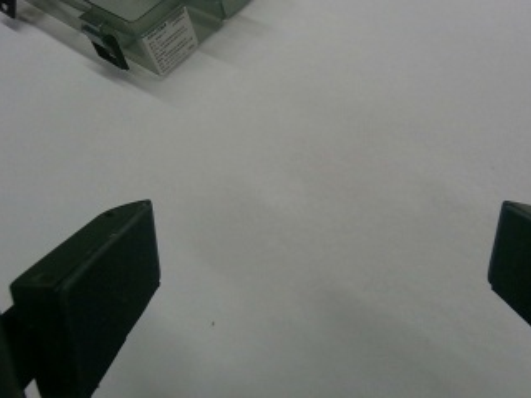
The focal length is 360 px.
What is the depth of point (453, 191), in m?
0.18
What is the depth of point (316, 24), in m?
0.24
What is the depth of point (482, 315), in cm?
15.1
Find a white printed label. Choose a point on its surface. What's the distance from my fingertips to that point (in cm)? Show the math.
Where the fingertips would meet: at (316, 219), depth ≈ 11.2 cm
White printed label: at (170, 42), depth ≈ 21.9 cm
Ahead = object depth - fingertip depth = 21.9 - 11.2 = 10.7 cm
Right of the fingertips ≈ -8.1 cm
Down from the fingertips ≈ -10.2 cm
Distance = √(ahead² + right² + down²) = √(10.7² + (-8.1)² + (-10.2)²) = 16.9 cm
